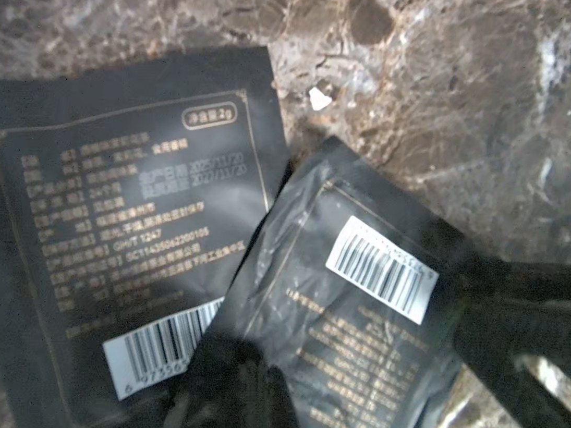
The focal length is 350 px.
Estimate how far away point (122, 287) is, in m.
0.09
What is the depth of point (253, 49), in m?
0.10
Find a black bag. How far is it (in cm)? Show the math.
Pixel: (113, 176)
Opposite edges: (95, 72), (164, 412)
Size in the image = √((164 − 95)² + (412 − 72)²) = 347 px
Physical size ≈ 8.2 cm
Distance = focal length × physical size / size in the image = 350 × 8.2 / 347 = 8.3 cm
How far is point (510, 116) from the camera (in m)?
0.13
